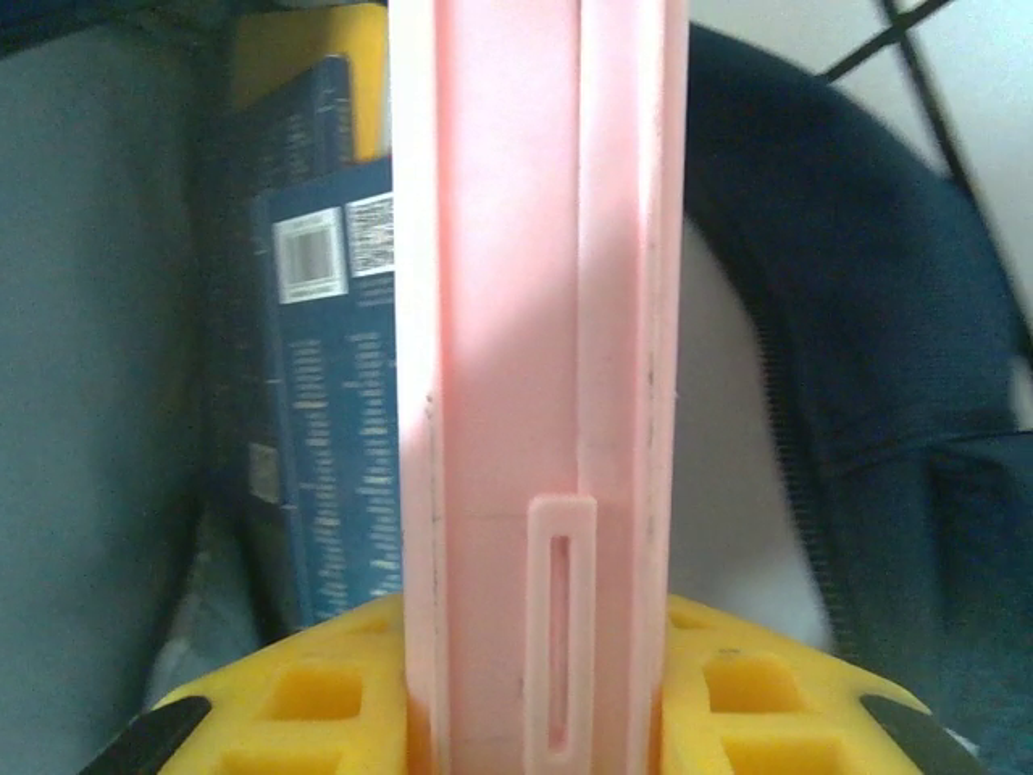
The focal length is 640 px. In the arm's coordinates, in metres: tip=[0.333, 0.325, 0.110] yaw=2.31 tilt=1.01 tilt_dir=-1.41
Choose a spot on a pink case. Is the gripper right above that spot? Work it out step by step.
Pink case: pixel (539, 108)
Spot straight below the gripper: (836, 544)
Offset right in the image ≈ 0.031 m, ignoring height (the point only appears left of the landing spot because of the viewpoint)
Offset up in the image ≈ 0.059 m
Image right, in the arm's axes = (cos(yaw), sin(yaw)) = (cos(2.31), sin(2.31)) = (-0.674, 0.739)
Image up, in the arm's axes = (-sin(yaw), cos(yaw)) = (-0.739, -0.674)
Move = offset right × image right + offset up × image up = 0.031 × (-0.674, 0.739) + 0.059 × (-0.739, -0.674) = (-0.064, -0.017) m
New position = tip + move = (0.333, 0.325) + (-0.064, -0.017) = (0.269, 0.308) m
Length of the move = √((-0.064)² + (-0.017)²) = 0.066 m
Lined up (within 0.02 m)? 0.066 ≥ 0.02, so no
